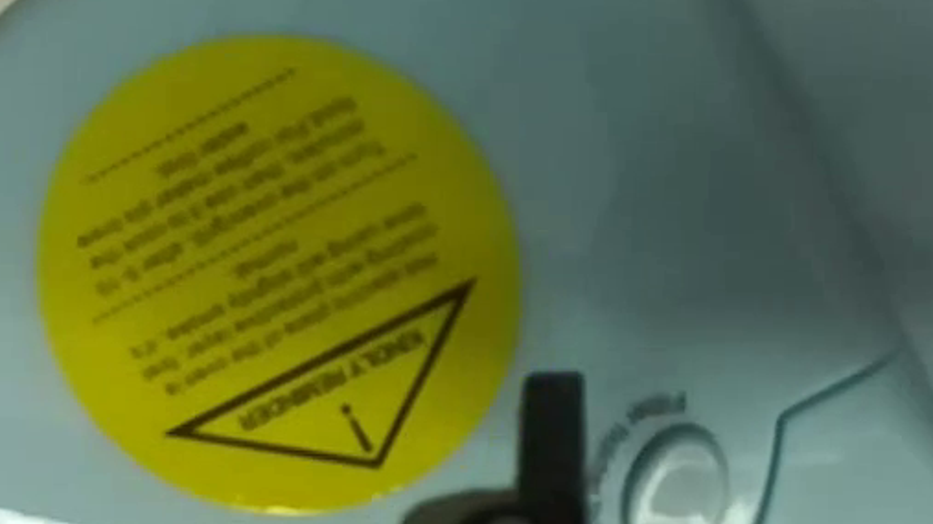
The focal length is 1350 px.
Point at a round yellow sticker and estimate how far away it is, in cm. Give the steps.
Position in the image: (282, 276)
Edge pixels: (37, 275), (521, 275)
Apparent size = 521 − 37 = 484 px
True size ≈ 6.4 cm
Depth = focal length × true size / apparent size = 1350 × 6.4 / 484 = 17.9 cm
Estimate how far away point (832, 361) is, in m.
0.175
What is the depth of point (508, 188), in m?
0.172
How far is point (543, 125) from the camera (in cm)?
17.1
